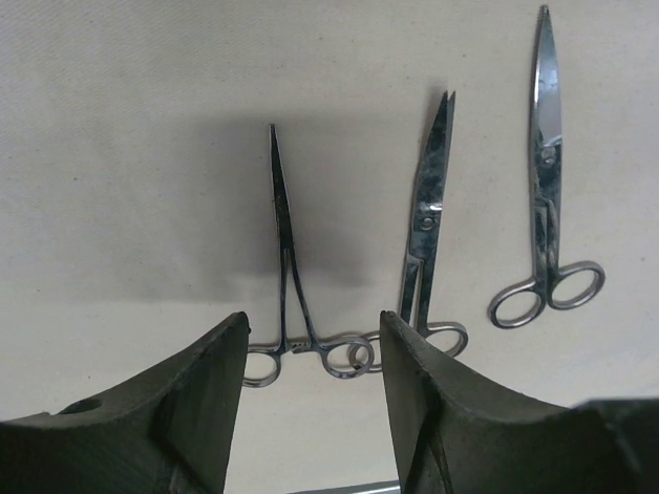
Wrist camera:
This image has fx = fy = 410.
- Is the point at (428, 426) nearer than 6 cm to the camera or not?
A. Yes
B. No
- B
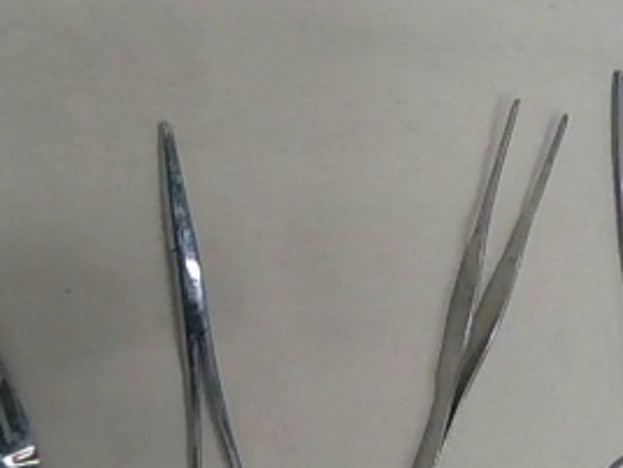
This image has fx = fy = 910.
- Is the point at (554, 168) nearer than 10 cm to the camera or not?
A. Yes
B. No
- B
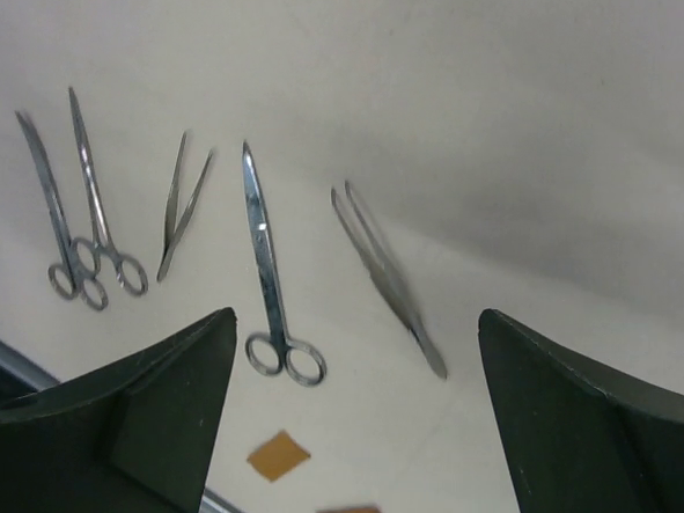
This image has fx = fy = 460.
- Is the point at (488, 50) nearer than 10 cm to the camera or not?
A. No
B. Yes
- A
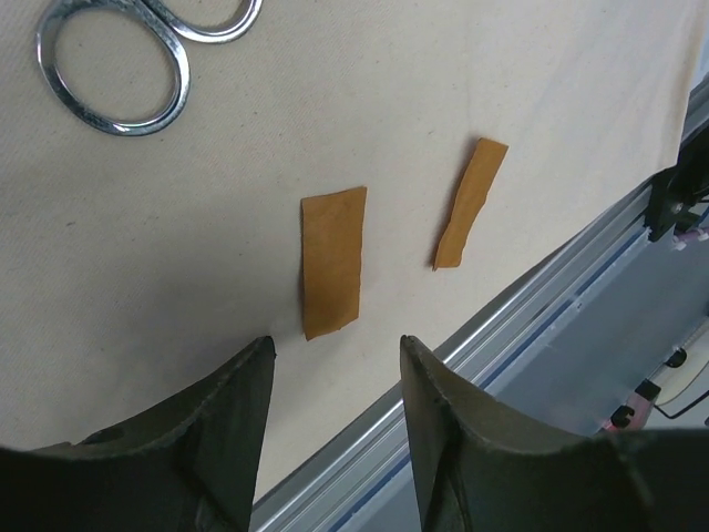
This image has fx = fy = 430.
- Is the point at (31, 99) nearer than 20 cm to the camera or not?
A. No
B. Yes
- B
